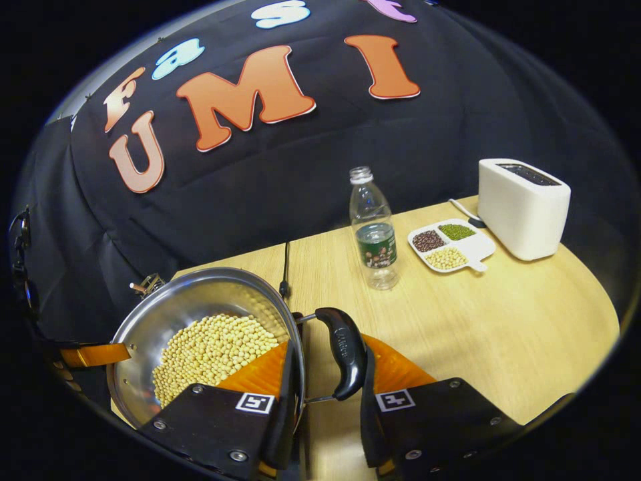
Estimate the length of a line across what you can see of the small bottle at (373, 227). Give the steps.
Real span ≈ 5.7 cm
Opposite edges: (353, 231), (392, 224)
Span in the image = sqrt((392 - 353)^2 + (231 - 224)^2) = 40 px
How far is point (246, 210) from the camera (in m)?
0.64
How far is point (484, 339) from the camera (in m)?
0.21
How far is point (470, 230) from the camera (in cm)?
37.7
